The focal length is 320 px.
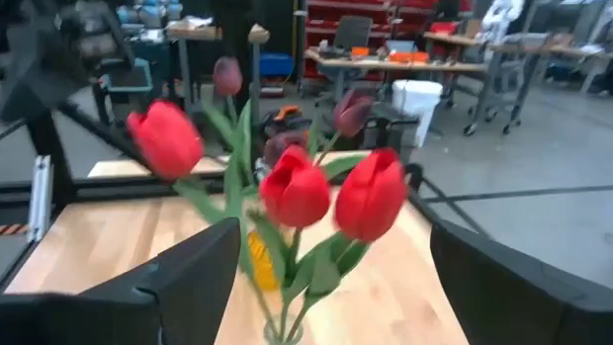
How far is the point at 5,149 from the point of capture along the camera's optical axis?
8.619ft

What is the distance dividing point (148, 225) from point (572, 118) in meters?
5.467

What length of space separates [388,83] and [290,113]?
7.981ft

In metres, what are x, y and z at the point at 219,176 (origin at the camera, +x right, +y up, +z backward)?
(-0.202, -0.009, -0.746)

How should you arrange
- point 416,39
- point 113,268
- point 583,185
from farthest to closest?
point 416,39 > point 583,185 > point 113,268

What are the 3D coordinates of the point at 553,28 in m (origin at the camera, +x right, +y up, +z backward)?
(3.452, 2.020, -4.444)

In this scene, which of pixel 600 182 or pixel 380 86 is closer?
pixel 600 182

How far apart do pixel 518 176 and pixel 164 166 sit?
320.5 centimetres

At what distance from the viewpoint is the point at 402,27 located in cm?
419.6

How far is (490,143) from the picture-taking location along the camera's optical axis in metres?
3.393

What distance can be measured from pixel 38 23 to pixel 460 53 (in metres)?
4.296

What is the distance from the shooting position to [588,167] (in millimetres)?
2983

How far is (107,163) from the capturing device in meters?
0.790

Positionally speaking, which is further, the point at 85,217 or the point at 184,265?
the point at 85,217

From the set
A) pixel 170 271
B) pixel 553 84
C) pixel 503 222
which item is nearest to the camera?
pixel 170 271

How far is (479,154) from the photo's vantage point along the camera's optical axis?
311.5 centimetres

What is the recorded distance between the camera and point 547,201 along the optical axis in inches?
95.21

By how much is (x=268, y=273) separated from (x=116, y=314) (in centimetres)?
44.8

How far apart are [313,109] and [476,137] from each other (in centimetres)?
183.0

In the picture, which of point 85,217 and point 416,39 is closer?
point 85,217

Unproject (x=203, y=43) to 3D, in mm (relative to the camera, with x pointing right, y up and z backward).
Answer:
(-856, 1065, -2643)

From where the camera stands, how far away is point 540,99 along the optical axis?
5038 millimetres

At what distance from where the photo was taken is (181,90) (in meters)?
2.724
